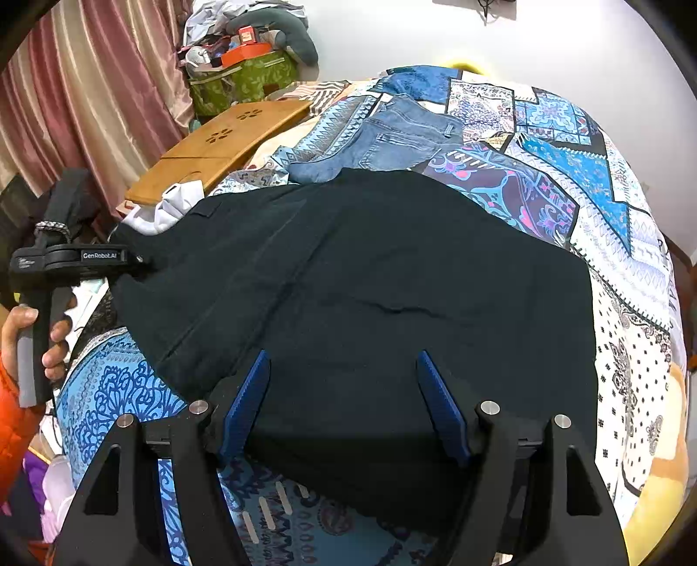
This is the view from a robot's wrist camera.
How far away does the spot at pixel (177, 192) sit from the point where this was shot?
The spot at pixel (177, 192) sits 15.9 inches from the camera.
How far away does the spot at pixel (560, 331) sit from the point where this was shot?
The spot at pixel (560, 331) sits 4.6 inches from the camera.
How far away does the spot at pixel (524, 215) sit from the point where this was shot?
The spot at pixel (524, 215) sits 9.1 inches from the camera.
